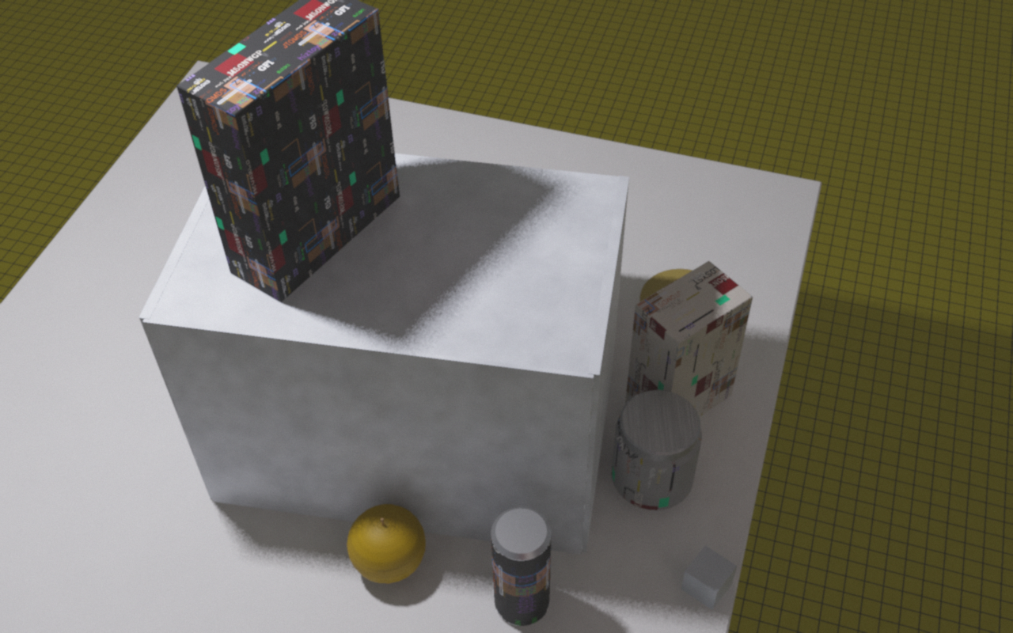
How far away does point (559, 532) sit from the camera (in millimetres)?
1111

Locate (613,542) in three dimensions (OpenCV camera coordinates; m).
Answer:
(0.107, 0.226, 1.145)

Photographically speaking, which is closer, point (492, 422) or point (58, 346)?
point (492, 422)

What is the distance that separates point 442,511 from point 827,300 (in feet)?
4.199

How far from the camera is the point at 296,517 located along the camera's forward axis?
1.170m

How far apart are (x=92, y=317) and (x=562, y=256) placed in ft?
2.094

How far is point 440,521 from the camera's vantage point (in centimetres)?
113.4

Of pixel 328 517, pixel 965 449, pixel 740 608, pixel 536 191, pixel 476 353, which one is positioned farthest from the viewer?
pixel 965 449

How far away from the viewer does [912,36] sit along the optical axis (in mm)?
2729

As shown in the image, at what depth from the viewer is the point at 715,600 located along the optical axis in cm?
108.0

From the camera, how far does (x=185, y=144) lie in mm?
1555

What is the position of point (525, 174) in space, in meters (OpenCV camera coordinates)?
(0.018, -0.134, 1.082)

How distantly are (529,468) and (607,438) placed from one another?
0.210m

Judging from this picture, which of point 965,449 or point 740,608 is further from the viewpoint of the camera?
point 965,449

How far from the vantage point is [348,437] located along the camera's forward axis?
1.049m

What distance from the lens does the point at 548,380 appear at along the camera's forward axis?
0.935 metres

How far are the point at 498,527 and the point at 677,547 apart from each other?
22.7 centimetres

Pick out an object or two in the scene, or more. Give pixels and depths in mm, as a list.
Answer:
- jar (656,449): 1095 mm
